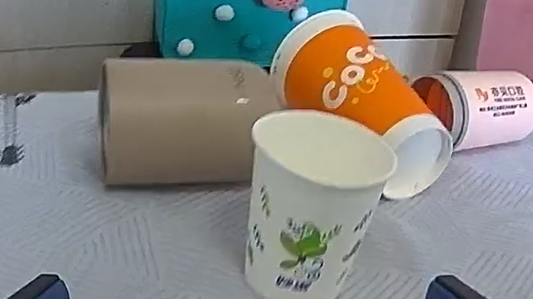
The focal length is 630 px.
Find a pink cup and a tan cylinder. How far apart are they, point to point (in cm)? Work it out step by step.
Pink cup: at (487, 110), depth ~ 44.8 cm
Tan cylinder: at (185, 133), depth ~ 35.4 cm
Difference across the image ~ 21.8 cm
Depth difference = 44.8 - 35.4 = 9.4 cm
Total distance = sqrt(difference across the image**2 + depth difference**2) = sqrt(21.8**2 + 9.4**2) = 23.7 cm
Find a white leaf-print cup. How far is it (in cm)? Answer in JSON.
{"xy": [312, 209], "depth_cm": 26.9}
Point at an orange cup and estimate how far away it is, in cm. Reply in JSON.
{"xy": [361, 101], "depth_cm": 40.5}
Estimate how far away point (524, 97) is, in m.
0.470
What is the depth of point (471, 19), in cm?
130.9
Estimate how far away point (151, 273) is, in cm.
31.4
